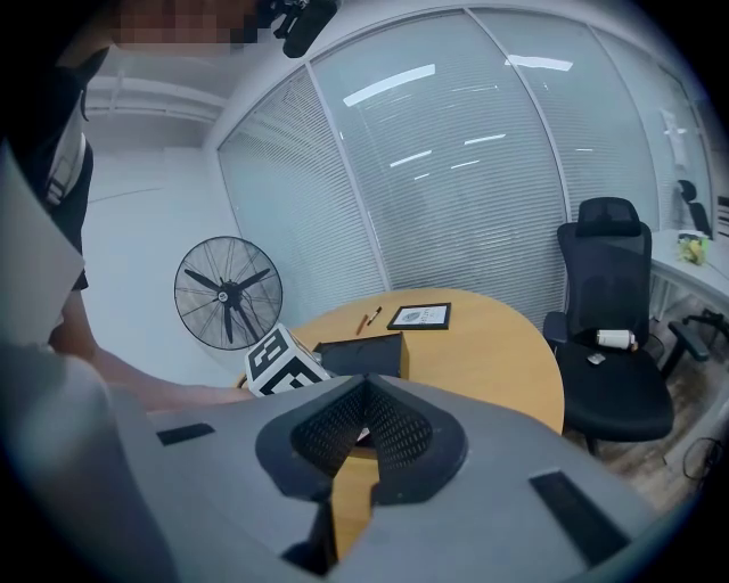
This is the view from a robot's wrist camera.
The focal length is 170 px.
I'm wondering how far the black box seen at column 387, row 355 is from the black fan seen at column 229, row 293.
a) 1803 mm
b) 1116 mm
b
